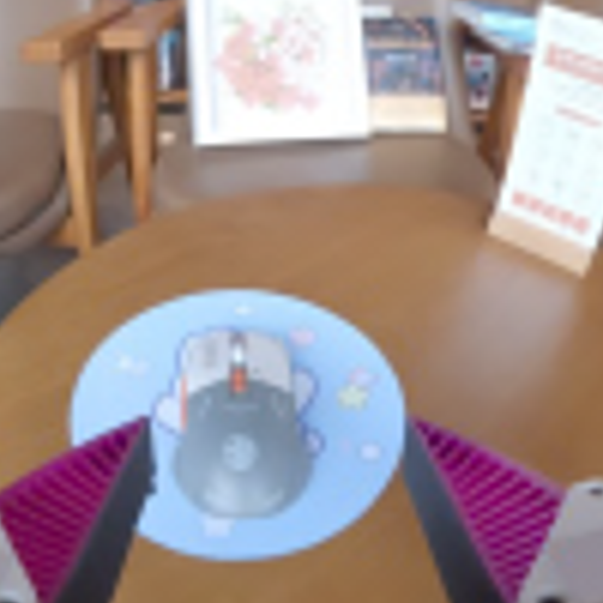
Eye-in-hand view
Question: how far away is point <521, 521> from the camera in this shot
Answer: ~10.0 cm.

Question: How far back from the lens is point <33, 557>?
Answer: ~8.4 cm.

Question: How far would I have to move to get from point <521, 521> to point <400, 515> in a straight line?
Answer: ~18.0 cm.

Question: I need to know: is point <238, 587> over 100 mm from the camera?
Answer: Yes.

